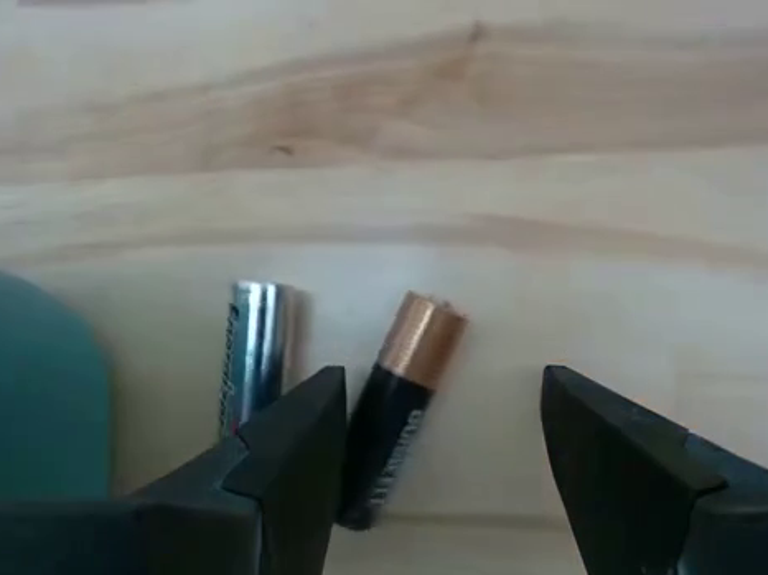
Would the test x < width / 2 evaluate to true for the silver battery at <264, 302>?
Yes
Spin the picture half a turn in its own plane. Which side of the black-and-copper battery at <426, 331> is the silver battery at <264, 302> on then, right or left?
Right
